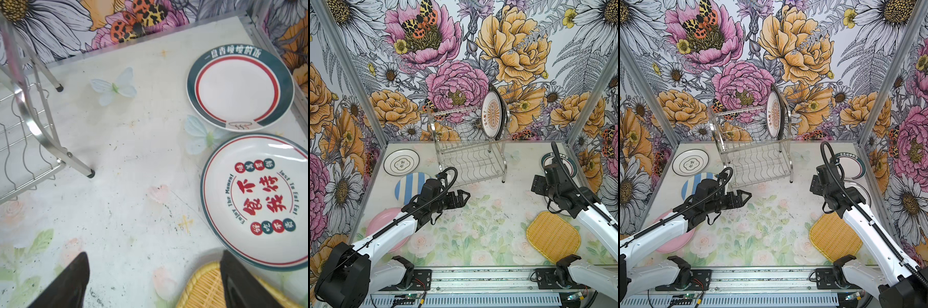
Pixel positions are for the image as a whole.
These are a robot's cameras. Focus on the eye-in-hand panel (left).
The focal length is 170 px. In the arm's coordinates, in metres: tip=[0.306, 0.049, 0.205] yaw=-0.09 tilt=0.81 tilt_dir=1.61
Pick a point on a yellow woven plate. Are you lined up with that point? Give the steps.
Yellow woven plate: at (203, 288)
Spot straight below the gripper: (171, 237)
Gap right in the picture ≈ 0.046 m
Gap up in the picture ≈ -0.060 m
Picture right, in the arm's axes = (cos(yaw), sin(yaw)) = (cos(-0.09), sin(-0.09)) = (0.996, -0.090)
Picture up, in the arm's axes = (-sin(yaw), cos(yaw)) = (0.090, 0.996)
Move = gap right * picture right + gap up * picture up = 0.046 * (0.996, -0.090) + (-0.060) * (0.090, 0.996) = (0.040, -0.064) m
Target = tip + move = (0.306, 0.049) + (0.040, -0.064) = (0.346, -0.015) m
Length of the move = sqrt(0.040^2 + (-0.064)^2) = 0.075 m
Lined up (within 0.02 m)? 0.075 >= 0.02, so no
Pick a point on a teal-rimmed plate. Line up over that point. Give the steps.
Teal-rimmed plate: at (240, 87)
Spot straight below the gripper: (171, 237)
Gap right in the picture ≈ 0.153 m
Gap up in the picture ≈ 0.277 m
Picture right, in the arm's axes = (cos(yaw), sin(yaw)) = (cos(-0.09), sin(-0.09)) = (0.996, -0.090)
Picture up, in the arm's axes = (-sin(yaw), cos(yaw)) = (0.090, 0.996)
Move = gap right * picture right + gap up * picture up = 0.153 * (0.996, -0.090) + 0.277 * (0.090, 0.996) = (0.177, 0.262) m
Target = tip + move = (0.306, 0.049) + (0.177, 0.262) = (0.483, 0.311) m
Length of the move = sqrt(0.177^2 + 0.262^2) = 0.316 m
Lined up before moving (within 0.02 m)? 0.316 >= 0.02, so no
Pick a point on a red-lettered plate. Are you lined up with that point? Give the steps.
Red-lettered plate: at (270, 199)
Spot straight below the gripper: (171, 237)
Gap right in the picture ≈ 0.168 m
Gap up in the picture ≈ 0.058 m
Picture right, in the arm's axes = (cos(yaw), sin(yaw)) = (cos(-0.09), sin(-0.09)) = (0.996, -0.090)
Picture up, in the arm's axes = (-sin(yaw), cos(yaw)) = (0.090, 0.996)
Move = gap right * picture right + gap up * picture up = 0.168 * (0.996, -0.090) + 0.058 * (0.090, 0.996) = (0.173, 0.043) m
Target = tip + move = (0.306, 0.049) + (0.173, 0.043) = (0.479, 0.092) m
Length of the move = sqrt(0.173^2 + 0.043^2) = 0.178 m
Lined up (within 0.02 m)? 0.178 >= 0.02, so no
